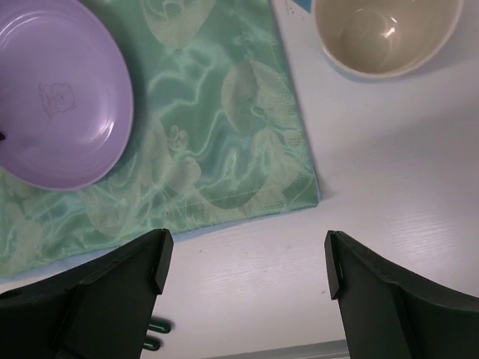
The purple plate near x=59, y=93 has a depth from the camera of thirty-five centimetres.
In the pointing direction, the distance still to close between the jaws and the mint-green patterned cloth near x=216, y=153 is sixteen centimetres.
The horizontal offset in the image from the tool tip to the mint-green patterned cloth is four centimetres left.
